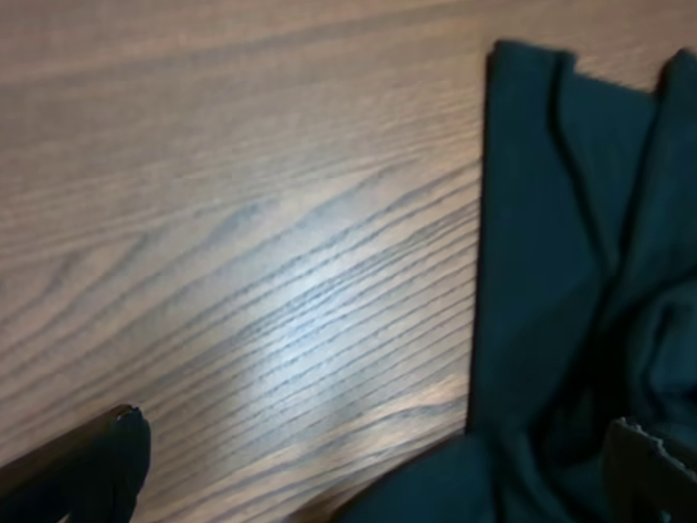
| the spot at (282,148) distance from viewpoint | 267 mm |
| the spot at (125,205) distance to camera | 244 mm |
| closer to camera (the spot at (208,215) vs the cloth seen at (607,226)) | the spot at (208,215) |
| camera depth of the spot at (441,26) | 306 mm |
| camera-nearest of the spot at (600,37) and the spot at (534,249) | the spot at (534,249) |
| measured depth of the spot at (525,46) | 312 mm |
